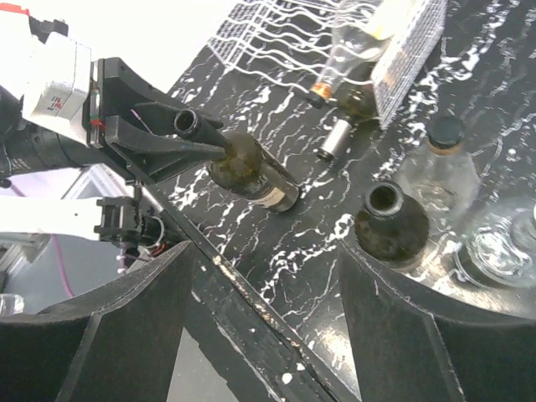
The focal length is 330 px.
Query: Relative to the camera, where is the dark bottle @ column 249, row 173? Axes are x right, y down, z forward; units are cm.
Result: [-2.2, -3.6, 39.1]
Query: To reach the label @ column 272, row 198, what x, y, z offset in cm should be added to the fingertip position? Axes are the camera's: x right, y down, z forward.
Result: [0.8, -2.8, 33.6]
